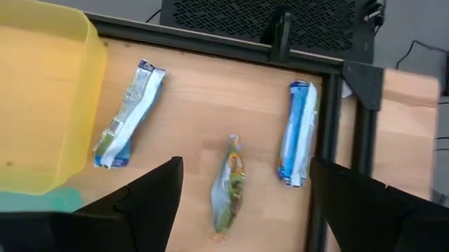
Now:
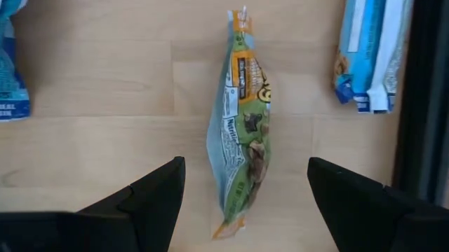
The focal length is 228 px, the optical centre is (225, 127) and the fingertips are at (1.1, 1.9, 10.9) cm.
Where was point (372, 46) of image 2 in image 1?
[293, 155]
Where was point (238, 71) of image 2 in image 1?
[232, 161]
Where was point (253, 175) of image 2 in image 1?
[233, 209]
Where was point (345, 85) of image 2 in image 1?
[281, 171]
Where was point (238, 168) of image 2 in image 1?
[226, 205]
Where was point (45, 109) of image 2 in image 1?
[133, 163]
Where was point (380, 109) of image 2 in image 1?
[296, 185]
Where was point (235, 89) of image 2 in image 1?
[229, 168]
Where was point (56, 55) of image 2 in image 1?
[147, 139]
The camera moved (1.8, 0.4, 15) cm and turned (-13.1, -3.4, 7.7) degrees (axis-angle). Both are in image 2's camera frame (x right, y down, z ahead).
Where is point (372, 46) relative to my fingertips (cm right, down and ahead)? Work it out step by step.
Same point in image 1: (293, 155)
Lens distortion: small
Corrected for the turn = (293, 155) rotated by (13.1, 3.4, -7.7) degrees = (308, 92)
Shift in x = 308 − 372 = -64 px
Pixels from centre = 308 − 225 = 83 px
Depth = (focal length × move right − pixels from centre × move ahead) / shift = (228 × 1.8 − 83 × 15) / (-64) = (410.4 − 1245) / (-64) = -834.6 / (-64) = 13.0 cm
Right of the camera = (x − centre x) × depth / focal length = (372 − 225) × 13.0 / 228 = 8.4 cm
Down from the camera = (y − centre y) × depth / focal length = (46 − 127) × 13.0 / 228 = -4.6 cm
From the fingertips = (right, down, depth) − fingertips = (8.4, -4.6, 13.0) − (1.1, 1.9, 10.9) = (7.3, -6.5, 2.1) cm
Between the fingers? no
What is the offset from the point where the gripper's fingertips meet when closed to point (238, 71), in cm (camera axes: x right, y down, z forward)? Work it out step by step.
Same point in image 1: (232, 161)
Lens distortion: small
Corrected for the turn = (232, 161) rotated by (13.1, 3.4, -7.7) degrees = (246, 107)
Shift in y = 107 − 71 = 36 px
Pixels from centre = 107 − 127 = -20 px
Depth = (focal length × move down − pixels from centre × move ahead) / shift = (228 × 0.4 − (-20) × 15) / 36 = (91.2 − (-300)) / 36 = 391.2 / 36 = 10.9 cm
Right of the camera = (x − centre x) × depth / focal length = (238 − 225) × 10.9 / 228 = 0.6 cm
Down from the camera = (y − centre y) × depth / focal length = (71 − 127) × 10.9 / 228 = -2.7 cm
From the fingertips = (right, down, depth) − fingertips = (0.6, -2.7, 10.9) − (1.1, 1.9, 10.9) = (-0.5, -4.6, 0.0) cm
Between the fingers? no
